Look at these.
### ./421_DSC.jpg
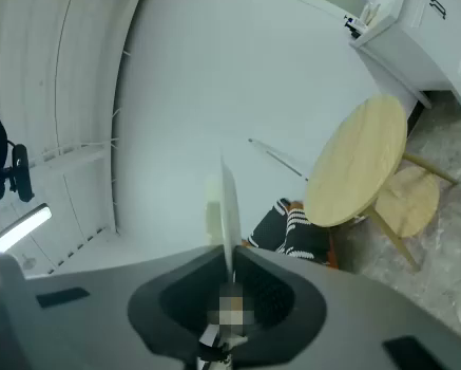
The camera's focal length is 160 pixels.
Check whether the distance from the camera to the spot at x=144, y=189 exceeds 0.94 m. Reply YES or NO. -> YES
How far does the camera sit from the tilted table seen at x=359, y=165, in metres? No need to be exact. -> 0.4 m.
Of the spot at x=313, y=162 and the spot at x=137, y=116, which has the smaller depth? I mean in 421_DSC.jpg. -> Looks like the spot at x=313, y=162.
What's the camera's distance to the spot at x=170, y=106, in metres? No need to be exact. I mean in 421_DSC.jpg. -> Around 1.3 m.
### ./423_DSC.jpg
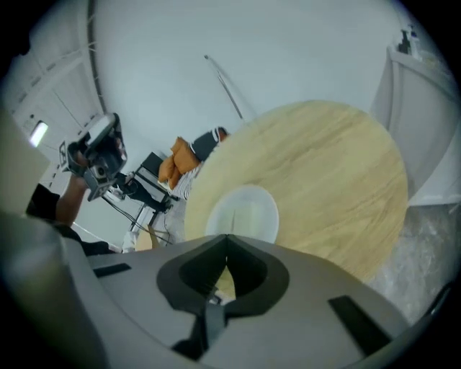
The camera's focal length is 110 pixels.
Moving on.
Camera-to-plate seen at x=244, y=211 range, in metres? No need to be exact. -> Approximately 0.2 m.
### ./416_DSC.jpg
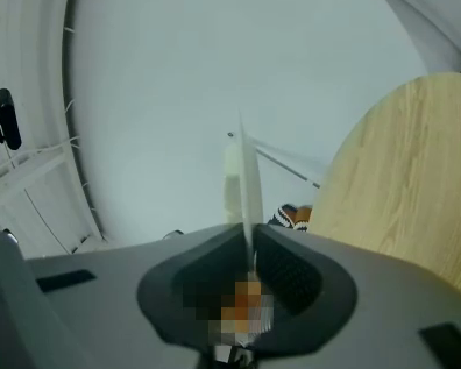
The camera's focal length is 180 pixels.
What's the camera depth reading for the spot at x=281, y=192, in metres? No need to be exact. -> Estimated at 1.1 m.
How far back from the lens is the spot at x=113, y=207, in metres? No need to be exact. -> The camera is 1.9 m from the spot at x=113, y=207.
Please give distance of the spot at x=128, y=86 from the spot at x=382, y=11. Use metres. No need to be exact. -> About 1.4 m, straight-line.
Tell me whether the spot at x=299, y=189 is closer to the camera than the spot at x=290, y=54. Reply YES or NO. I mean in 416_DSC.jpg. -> NO
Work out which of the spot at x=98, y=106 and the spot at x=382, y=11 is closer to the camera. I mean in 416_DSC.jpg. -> The spot at x=382, y=11, I think.
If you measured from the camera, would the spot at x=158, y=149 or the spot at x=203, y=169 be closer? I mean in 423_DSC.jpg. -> The spot at x=203, y=169.
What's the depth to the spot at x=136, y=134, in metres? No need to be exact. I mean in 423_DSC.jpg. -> The depth is 1.7 m.
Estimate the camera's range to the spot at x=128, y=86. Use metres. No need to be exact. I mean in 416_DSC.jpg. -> Around 0.9 m.
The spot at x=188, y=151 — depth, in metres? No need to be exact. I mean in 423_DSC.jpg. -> Somewhere near 1.3 m.
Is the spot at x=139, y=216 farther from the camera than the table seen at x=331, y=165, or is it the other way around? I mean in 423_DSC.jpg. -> The spot at x=139, y=216.
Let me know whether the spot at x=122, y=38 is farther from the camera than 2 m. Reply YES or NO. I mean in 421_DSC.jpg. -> NO
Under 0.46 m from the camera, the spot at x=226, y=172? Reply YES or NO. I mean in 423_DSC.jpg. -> YES
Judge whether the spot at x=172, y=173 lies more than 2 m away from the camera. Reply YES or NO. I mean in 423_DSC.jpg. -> NO
